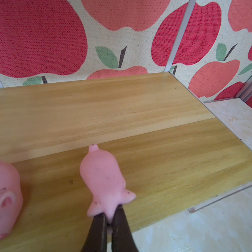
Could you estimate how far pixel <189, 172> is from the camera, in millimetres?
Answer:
I'd estimate 152 millimetres.
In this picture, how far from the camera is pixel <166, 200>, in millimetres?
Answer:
Close to 130 millimetres.
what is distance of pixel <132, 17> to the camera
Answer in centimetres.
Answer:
27.8 centimetres or so.
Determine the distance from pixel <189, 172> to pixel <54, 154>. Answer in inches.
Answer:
Roughly 5.4 inches.
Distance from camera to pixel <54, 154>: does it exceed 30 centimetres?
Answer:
No
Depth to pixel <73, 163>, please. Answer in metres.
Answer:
I'd say 0.132 metres.
